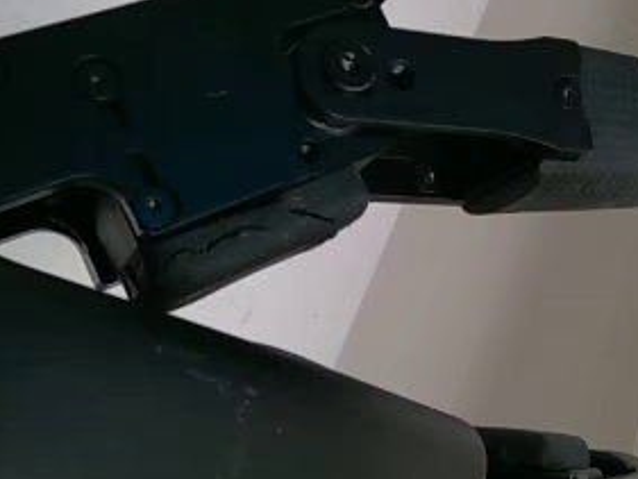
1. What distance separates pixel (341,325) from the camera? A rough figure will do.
approx. 63 cm
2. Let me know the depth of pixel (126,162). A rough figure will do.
approx. 8 cm
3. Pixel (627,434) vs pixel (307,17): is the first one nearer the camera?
nope
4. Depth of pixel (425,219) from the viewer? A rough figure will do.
approx. 65 cm
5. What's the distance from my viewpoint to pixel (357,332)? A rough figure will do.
approx. 64 cm
